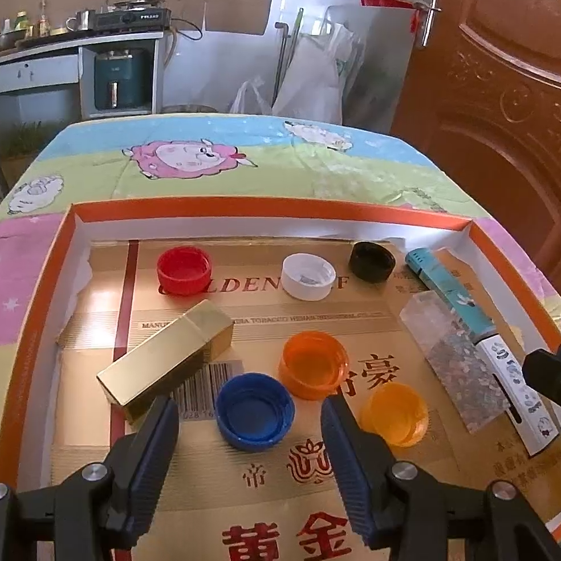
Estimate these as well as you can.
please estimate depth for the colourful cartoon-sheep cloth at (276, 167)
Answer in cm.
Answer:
32.3 centimetres from the camera.
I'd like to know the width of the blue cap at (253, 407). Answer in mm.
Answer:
I'd put it at 30 millimetres.
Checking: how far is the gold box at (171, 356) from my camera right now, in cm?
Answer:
I'd say 13.5 centimetres.
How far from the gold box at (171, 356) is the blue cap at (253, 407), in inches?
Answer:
I get 1.5 inches.
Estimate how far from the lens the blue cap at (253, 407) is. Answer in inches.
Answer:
Approximately 5.4 inches.
